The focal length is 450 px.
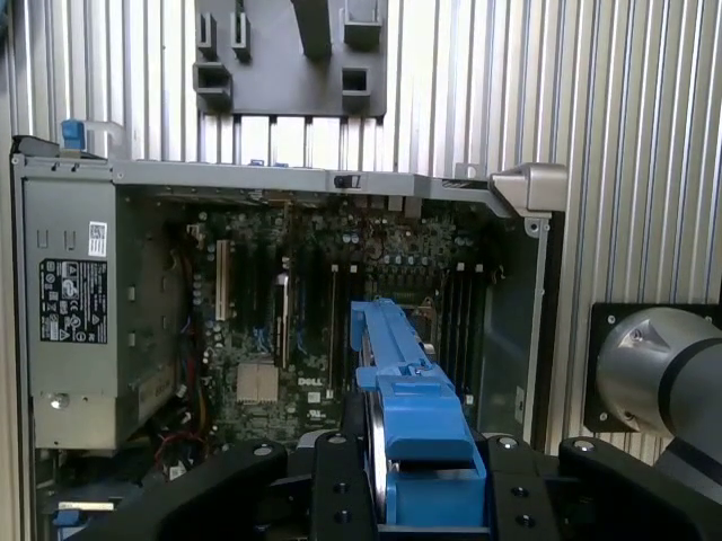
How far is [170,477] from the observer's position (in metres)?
0.45

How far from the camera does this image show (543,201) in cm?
34.0

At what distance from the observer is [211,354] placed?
49.4 centimetres

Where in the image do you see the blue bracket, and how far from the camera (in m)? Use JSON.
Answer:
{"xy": [412, 411], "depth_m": 0.111}

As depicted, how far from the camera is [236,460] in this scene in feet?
0.34

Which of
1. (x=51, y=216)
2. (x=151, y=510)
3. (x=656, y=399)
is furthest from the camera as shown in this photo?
(x=656, y=399)

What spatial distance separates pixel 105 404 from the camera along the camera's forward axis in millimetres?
347

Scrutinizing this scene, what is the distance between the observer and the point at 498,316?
18.38 inches

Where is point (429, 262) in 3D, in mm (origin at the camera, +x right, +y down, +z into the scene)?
(76, -16, 491)

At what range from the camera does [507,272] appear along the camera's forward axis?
43.6 centimetres

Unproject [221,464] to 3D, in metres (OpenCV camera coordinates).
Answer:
(-0.032, 0.044, 0.103)

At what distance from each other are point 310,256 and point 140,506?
0.40 metres

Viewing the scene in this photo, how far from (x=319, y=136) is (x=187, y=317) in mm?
244

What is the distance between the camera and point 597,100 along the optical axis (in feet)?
1.64

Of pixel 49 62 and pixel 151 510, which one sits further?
pixel 49 62

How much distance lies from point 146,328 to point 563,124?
1.587ft

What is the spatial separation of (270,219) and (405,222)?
0.15m

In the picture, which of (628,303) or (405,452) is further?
(628,303)
